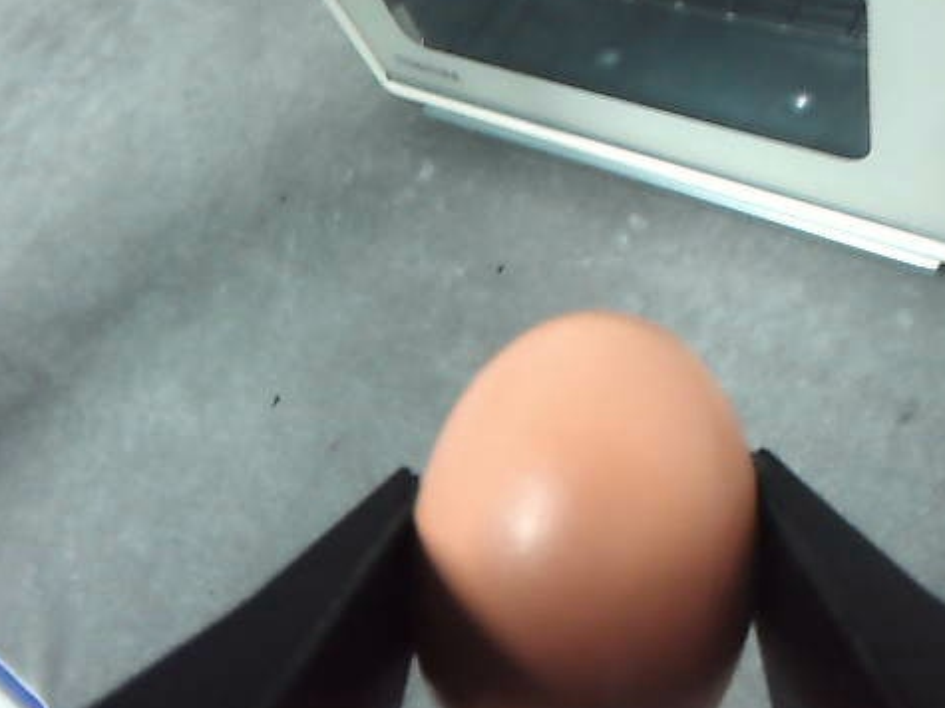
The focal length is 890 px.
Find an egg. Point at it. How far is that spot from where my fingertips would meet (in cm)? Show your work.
Where the fingertips would meet: pixel (586, 489), depth ≈ 12.3 cm
Egg: pixel (587, 510), depth ≈ 9.3 cm
Forward = object depth - fingertip depth = 9.3 - 12.3 = -3.0 cm
Right of the fingertips ≈ 0.0 cm
Down from the fingertips ≈ -0.5 cm
Straight-line distance = √(forward² + right² + down²) = √((-3.0)² + 0.0² + (-0.5)²) = 3.0 cm
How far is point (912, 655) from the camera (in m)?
0.075
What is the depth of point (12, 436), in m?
0.459
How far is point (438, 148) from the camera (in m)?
0.480
